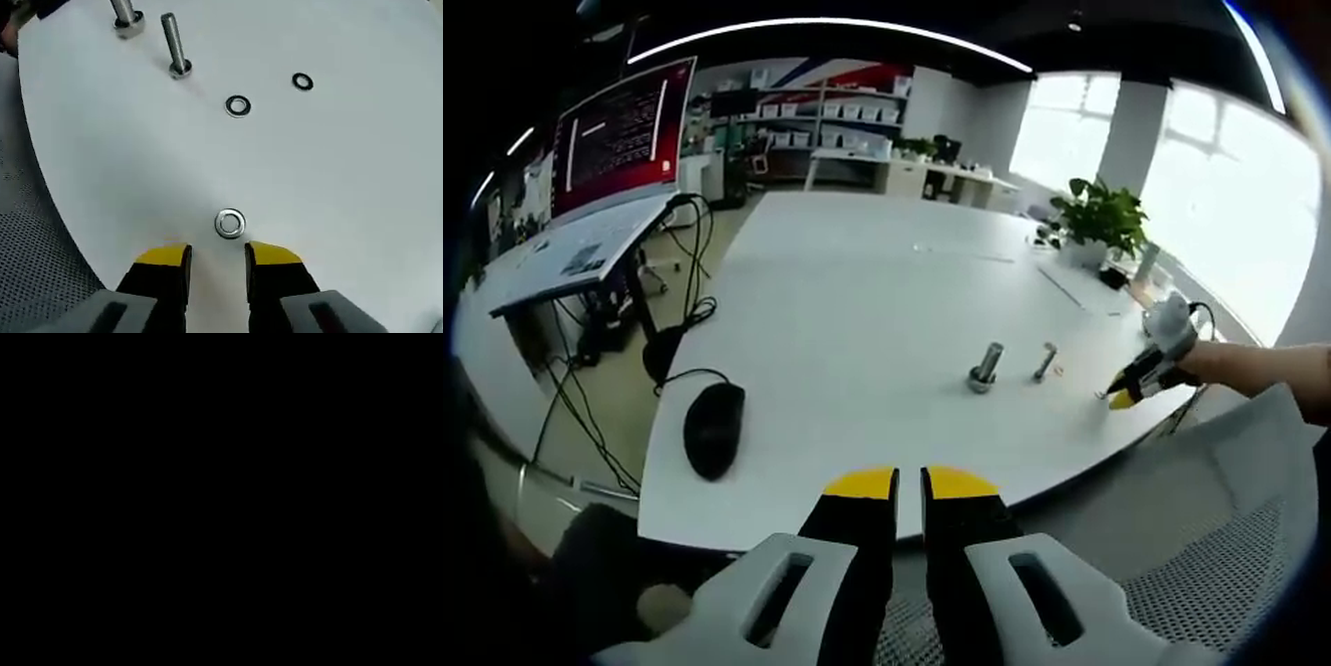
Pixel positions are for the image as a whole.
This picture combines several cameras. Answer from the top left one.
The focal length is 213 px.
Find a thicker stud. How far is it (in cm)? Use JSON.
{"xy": [120, 8], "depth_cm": 16.9}
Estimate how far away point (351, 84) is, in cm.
16.4
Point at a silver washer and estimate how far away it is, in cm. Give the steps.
Location: (229, 223)
Opposite edges: (214, 223), (245, 223)
Size in pixels = 245 - 214 = 31 px
Actual size ≈ 2.0 cm
Distance from the camera = focal length * actual size / size in pixels = 213 * 2.0 / 31 = 13.7 cm
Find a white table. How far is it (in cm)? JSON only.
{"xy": [357, 172], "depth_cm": 13.4}
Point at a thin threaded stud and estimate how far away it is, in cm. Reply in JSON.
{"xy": [173, 46], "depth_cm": 14.1}
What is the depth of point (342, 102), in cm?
15.7
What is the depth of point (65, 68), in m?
0.197
